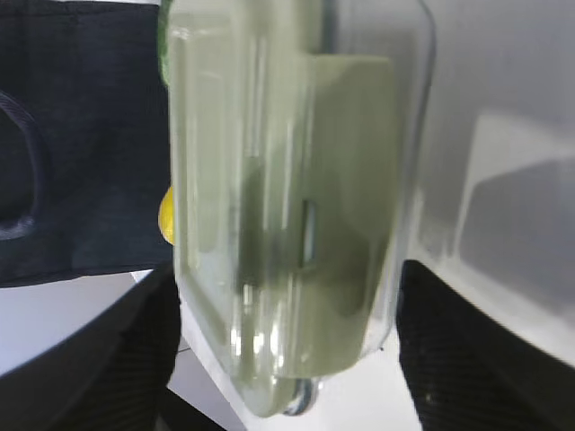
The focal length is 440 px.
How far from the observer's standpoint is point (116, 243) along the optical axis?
377mm

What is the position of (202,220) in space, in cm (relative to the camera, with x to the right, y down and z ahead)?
(-3.1, 0.8, 15.7)

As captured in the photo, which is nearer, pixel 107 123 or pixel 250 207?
pixel 250 207

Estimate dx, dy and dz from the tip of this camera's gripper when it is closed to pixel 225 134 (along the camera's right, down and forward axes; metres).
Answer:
(-0.017, -0.044, 0.005)

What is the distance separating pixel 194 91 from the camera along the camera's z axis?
148 mm

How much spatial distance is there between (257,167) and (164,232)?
0.19m

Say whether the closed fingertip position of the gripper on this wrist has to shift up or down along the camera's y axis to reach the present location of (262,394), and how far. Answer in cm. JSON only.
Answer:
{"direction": "down", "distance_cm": 3.2}

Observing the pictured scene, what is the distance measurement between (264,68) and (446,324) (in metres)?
0.07

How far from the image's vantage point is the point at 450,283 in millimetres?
136

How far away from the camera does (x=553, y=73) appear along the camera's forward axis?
10.3 cm

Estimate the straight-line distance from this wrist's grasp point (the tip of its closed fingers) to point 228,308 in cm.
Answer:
2.5

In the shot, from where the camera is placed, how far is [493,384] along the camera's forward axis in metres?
0.07

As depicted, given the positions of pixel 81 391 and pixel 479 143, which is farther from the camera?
pixel 479 143

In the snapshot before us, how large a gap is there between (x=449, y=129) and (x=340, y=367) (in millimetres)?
76

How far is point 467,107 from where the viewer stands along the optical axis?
0.12 meters

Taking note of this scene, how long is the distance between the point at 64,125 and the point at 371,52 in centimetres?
28.0

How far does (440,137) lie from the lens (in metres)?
0.13

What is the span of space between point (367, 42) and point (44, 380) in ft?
0.45

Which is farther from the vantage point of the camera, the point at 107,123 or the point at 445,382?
the point at 107,123

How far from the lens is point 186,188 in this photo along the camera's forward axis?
171mm

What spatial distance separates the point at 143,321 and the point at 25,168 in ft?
0.97

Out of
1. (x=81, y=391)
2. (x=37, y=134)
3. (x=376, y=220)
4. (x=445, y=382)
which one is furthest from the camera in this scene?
(x=37, y=134)

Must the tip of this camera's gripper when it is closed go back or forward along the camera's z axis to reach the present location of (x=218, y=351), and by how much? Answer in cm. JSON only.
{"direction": "forward", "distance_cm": 2.6}

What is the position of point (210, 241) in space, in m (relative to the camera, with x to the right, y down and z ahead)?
(-0.027, 0.014, 0.152)

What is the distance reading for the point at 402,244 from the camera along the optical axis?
6.05 inches

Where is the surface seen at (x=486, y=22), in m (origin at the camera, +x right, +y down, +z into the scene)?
(0.052, -0.046, 0.117)

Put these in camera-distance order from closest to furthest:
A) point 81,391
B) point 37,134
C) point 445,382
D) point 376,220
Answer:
point 81,391 → point 445,382 → point 376,220 → point 37,134
